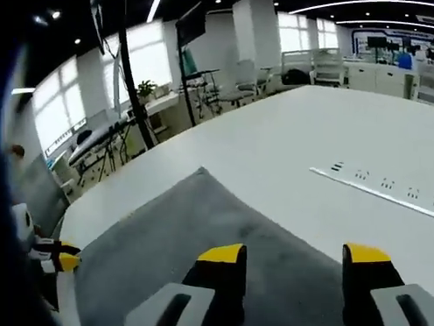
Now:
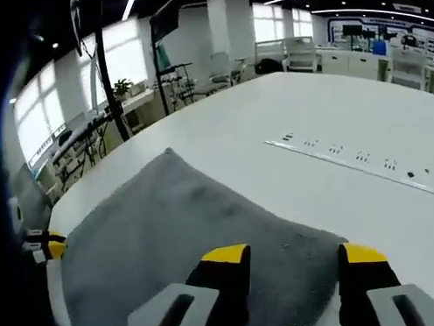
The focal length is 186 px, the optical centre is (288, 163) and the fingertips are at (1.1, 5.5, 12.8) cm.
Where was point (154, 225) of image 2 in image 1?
[180, 249]
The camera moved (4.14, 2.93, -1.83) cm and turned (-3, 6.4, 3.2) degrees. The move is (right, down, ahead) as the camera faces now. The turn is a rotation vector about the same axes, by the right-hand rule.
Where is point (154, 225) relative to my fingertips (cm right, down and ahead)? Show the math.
Match in image 1: (180, 249)
Lens distortion: too large to triangulate
Depth by eye: about 17.3 cm
Right of the camera: about -16.4 cm
Down from the camera: about 7.6 cm
Offset = (right, down, depth) - fingertips = (-16.4, 7.6, 17.3) - (1.1, 5.5, 12.8) = (-17.5, 2.1, 4.5) cm
Would the fingertips close on that exact spot? no
